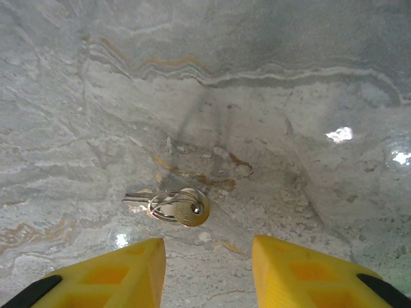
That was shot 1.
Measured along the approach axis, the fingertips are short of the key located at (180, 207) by 19 millimetres.
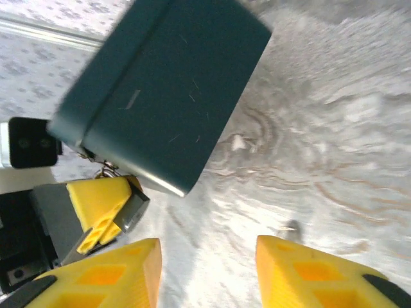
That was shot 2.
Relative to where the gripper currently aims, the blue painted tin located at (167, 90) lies 21 millimetres to the left and 47 millimetres up.
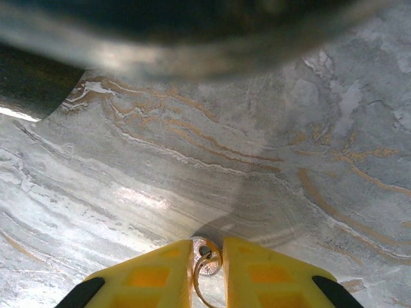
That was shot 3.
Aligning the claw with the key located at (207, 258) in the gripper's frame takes 1 millimetre to the left and 9 millimetres down.
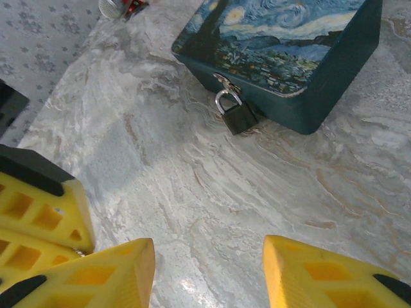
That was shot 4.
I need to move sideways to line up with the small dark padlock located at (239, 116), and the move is 33 millimetres to the right.
